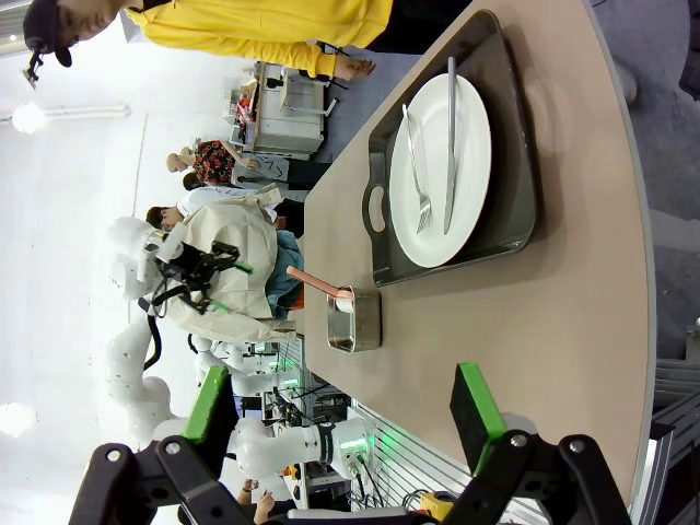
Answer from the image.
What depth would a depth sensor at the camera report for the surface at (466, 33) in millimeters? 417 millimetres.
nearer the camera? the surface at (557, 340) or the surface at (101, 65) The surface at (557, 340).
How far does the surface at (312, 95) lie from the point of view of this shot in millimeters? 3966 millimetres.
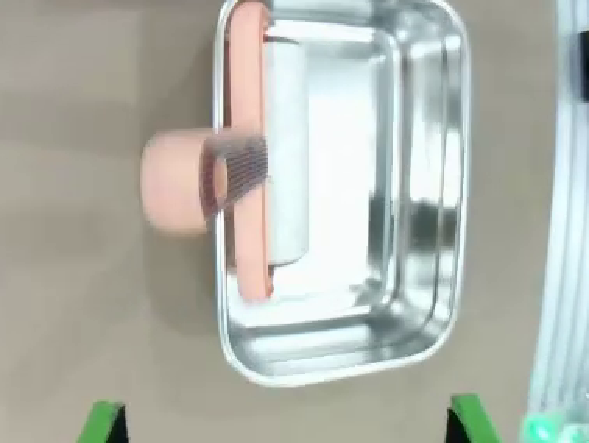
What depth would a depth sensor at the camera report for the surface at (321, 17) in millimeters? 286 millimetres.
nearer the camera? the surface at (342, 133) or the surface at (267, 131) The surface at (267, 131).
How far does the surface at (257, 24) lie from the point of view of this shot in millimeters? 230 millimetres.
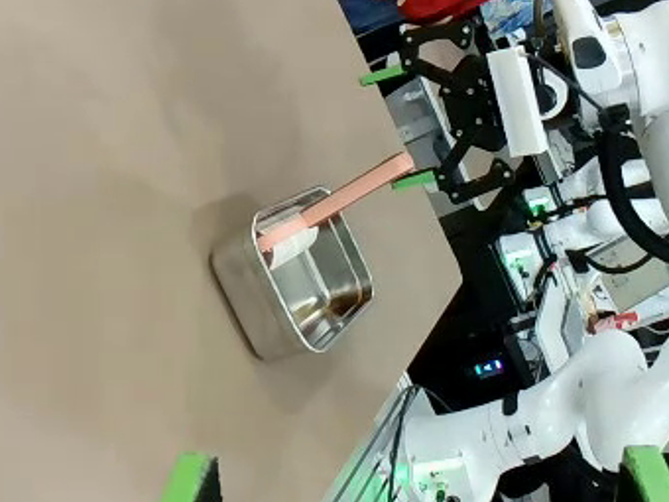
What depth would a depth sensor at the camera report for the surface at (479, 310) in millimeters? 2178 millimetres.
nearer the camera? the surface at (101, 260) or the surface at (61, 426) The surface at (61, 426).
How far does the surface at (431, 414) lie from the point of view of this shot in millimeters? 1166 millimetres.
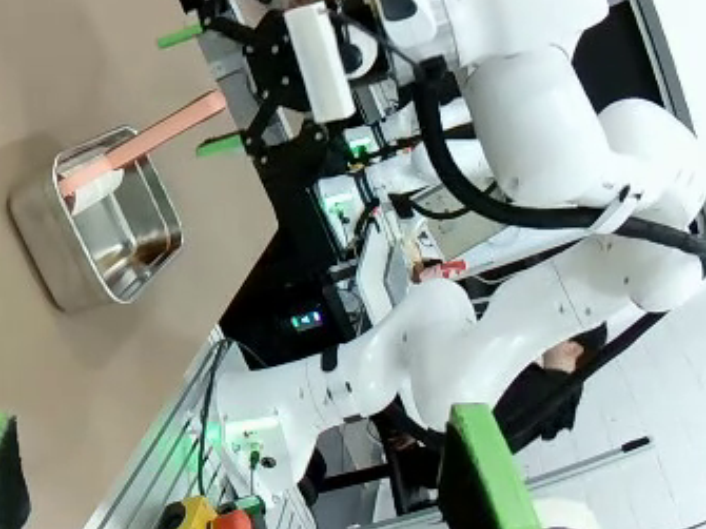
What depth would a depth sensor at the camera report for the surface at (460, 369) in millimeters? 1003 millimetres.
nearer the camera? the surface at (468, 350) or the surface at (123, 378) The surface at (123, 378).
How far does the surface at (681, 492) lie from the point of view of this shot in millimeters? 3181 millimetres.
